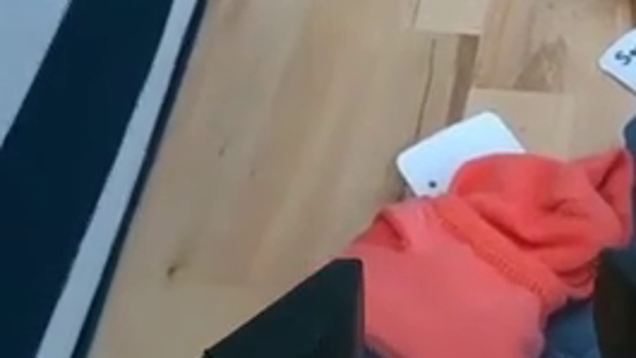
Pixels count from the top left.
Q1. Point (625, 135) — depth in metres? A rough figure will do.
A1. 0.28

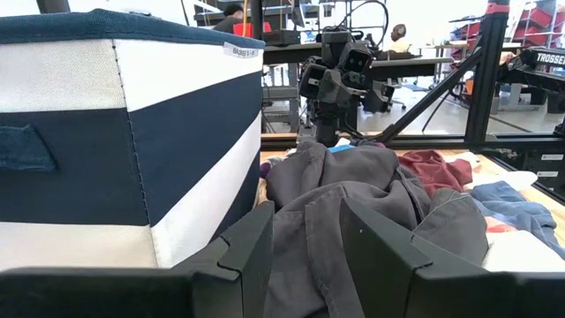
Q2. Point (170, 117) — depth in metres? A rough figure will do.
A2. 0.17

